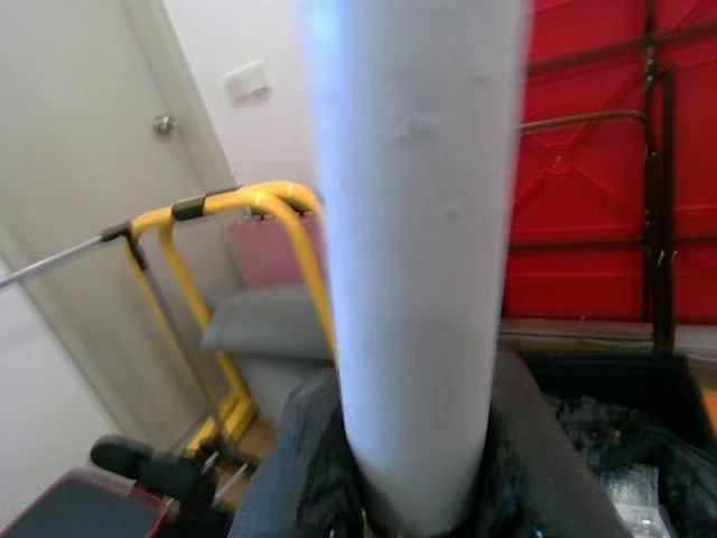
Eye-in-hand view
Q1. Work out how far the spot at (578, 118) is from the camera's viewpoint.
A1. about 36.0 in

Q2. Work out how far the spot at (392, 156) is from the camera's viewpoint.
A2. about 2.0 in

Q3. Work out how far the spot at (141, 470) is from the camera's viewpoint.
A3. about 29.3 in

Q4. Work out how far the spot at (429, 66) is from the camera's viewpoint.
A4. about 1.8 in

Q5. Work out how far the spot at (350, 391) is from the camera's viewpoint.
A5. about 2.5 in

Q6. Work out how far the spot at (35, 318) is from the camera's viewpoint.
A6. about 41.5 in

